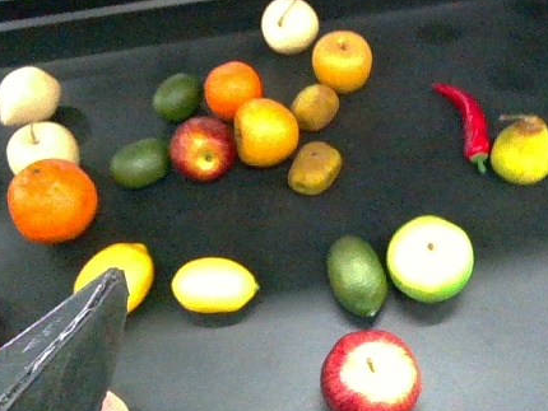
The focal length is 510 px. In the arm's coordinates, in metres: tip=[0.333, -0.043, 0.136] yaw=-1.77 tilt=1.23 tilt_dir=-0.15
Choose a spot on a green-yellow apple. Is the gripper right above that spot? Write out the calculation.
Green-yellow apple: at (430, 260)
Where the gripper would land: below the image
Error right in the image ≈ 0.074 m
Error up in the image ≈ 0.208 m
Image right, in the arm's axes = (cos(yaw), sin(yaw)) = (cos(-1.77), sin(-1.77)) = (-0.198, -0.980)
Image up, in the arm's axes = (-sin(yaw), cos(yaw)) = (0.980, -0.198)
Move = error right × image right + error up × image up = 0.074 × (-0.198, -0.980) + 0.208 × (0.980, -0.198) = (0.189, -0.114) m
Target = tip + move = (0.333, -0.043) + (0.189, -0.114) = (0.522, -0.157) m
Distance to move = √(0.189² + (-0.114)²) = 0.221 m
Lined up (within 0.02 m)? 0.221 ≥ 0.02, so no
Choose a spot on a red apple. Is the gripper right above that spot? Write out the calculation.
Red apple: at (370, 379)
Where the gripper would land: below the image
Error right in the image ≈ 0.007 m
Error up in the image ≈ 0.088 m
Image right, in the arm's axes = (cos(yaw), sin(yaw)) = (cos(-1.77), sin(-1.77)) = (-0.198, -0.980)
Image up, in the arm's axes = (-sin(yaw), cos(yaw)) = (0.980, -0.198)
Move = error right × image right + error up × image up = 0.007 × (-0.198, -0.980) + 0.088 × (0.980, -0.198) = (0.085, -0.024) m
Target = tip + move = (0.333, -0.043) + (0.085, -0.024) = (0.418, -0.067) m
Distance to move = √(0.085² + (-0.024)²) = 0.088 m
Lined up (within 0.02 m)? 0.088 ≥ 0.02, so no
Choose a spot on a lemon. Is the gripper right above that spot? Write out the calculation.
Lemon: at (213, 285)
Where the gripper would land: below the image
Error right in the image ≈ -0.136 m
Error up in the image ≈ 0.189 m
Image right, in the arm's axes = (cos(yaw), sin(yaw)) = (cos(-1.77), sin(-1.77)) = (-0.198, -0.980)
Image up, in the arm's axes = (-sin(yaw), cos(yaw)) = (0.980, -0.198)
Move = error right × image right + error up × image up = -0.136 × (-0.198, -0.980) + 0.189 × (0.980, -0.198) = (0.212, 0.096) m
Target = tip + move = (0.333, -0.043) + (0.212, 0.096) = (0.545, 0.053) m
Distance to move = √(0.212² + 0.096²) = 0.233 m
Lined up (within 0.02 m)? 0.233 ≥ 0.02, so no
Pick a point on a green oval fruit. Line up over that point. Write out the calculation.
Green oval fruit: at (357, 274)
Where the gripper would land: below the image
Error right in the image ≈ 0.003 m
Error up in the image ≈ 0.197 m
Image right, in the arm's axes = (cos(yaw), sin(yaw)) = (cos(-1.77), sin(-1.77)) = (-0.198, -0.980)
Image up, in the arm's axes = (-sin(yaw), cos(yaw)) = (0.980, -0.198)
Move = error right × image right + error up × image up = 0.003 × (-0.198, -0.980) + 0.197 × (0.980, -0.198) = (0.192, -0.042) m
Target = tip + move = (0.333, -0.043) + (0.192, -0.042) = (0.525, -0.085) m
Distance to move = √(0.192² + (-0.042)²) = 0.197 m
Lined up before the move (within 0.02 m)? 0.197 ≥ 0.02, so no
